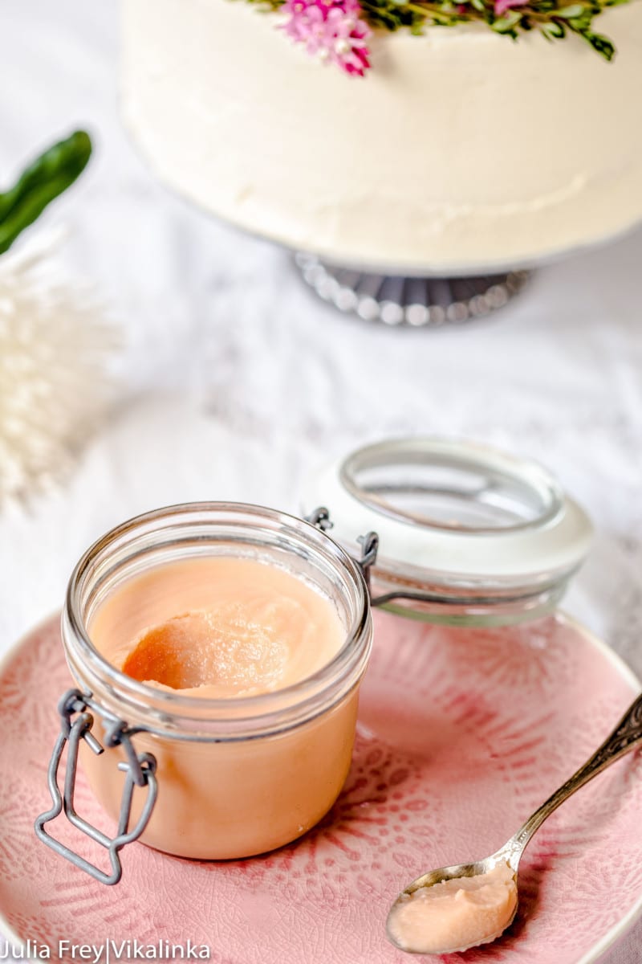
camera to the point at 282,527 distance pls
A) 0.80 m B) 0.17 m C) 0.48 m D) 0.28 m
C)
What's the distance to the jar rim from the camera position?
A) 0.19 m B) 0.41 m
B)
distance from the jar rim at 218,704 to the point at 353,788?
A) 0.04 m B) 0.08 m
B)
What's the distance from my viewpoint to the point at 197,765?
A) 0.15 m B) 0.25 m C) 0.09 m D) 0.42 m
D)
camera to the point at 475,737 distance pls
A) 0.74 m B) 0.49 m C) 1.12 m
B)
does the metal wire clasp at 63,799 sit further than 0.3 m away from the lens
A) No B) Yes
B)
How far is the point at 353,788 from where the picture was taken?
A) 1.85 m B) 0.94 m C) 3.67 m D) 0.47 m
D)
